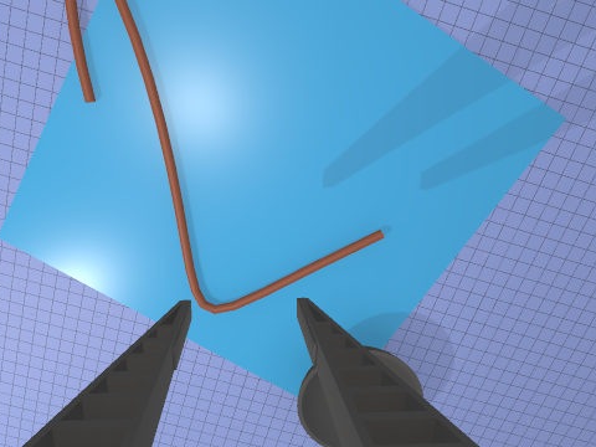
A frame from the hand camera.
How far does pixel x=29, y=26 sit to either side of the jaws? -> 5.1 in left
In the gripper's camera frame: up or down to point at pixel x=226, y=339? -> Down
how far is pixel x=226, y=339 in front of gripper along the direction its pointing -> Approximately 3.2 in
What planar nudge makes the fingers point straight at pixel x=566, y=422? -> 10.0 in right, then 5.3 in down
